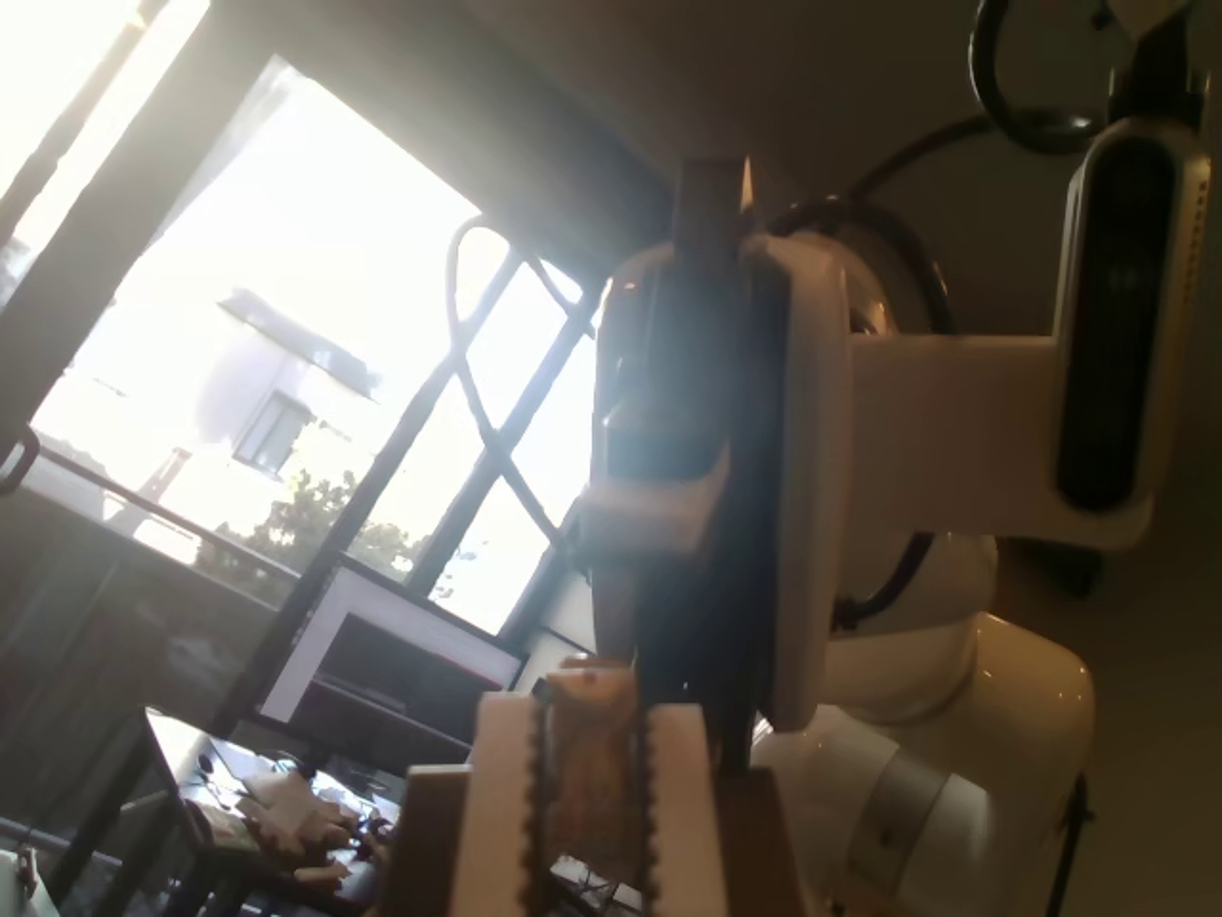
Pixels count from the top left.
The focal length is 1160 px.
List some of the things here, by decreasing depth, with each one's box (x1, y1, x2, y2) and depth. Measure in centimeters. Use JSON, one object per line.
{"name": "computer monitor", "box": [260, 558, 525, 774], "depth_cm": 219.4}
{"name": "black desk", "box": [46, 709, 376, 917], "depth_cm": 196.3}

